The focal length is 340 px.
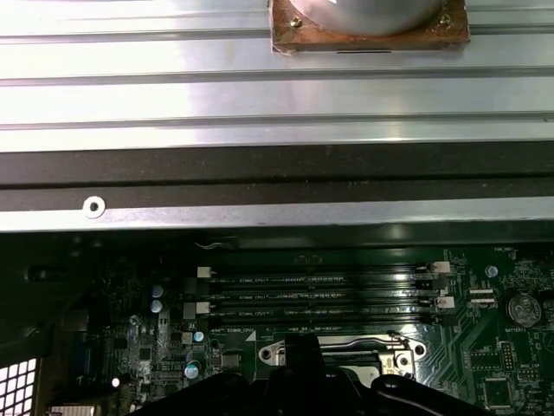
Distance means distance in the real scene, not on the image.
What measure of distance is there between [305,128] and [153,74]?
5.15 inches

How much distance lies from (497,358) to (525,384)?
0.070 feet

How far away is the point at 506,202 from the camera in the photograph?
7.7 cm

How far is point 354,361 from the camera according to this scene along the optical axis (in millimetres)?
203

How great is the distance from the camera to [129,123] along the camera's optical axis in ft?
0.881

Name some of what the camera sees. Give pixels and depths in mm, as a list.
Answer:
- copper-based heatsink [367,22]: 263 mm

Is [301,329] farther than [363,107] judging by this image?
No

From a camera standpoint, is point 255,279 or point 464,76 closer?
point 255,279

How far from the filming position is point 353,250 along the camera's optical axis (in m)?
0.222

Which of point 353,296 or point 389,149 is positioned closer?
point 389,149

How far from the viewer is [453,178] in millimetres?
78

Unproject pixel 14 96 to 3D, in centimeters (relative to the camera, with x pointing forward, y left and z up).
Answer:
(27.2, 21.0, 9.3)

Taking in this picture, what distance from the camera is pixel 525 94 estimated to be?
26.8 centimetres

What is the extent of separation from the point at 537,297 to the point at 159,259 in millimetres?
244

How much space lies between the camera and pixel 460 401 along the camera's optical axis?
96mm

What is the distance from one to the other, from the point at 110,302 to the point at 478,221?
21.4cm

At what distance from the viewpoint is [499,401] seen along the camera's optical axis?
0.205 meters

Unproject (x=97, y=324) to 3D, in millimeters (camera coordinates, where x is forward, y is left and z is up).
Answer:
(212, 111, -70)
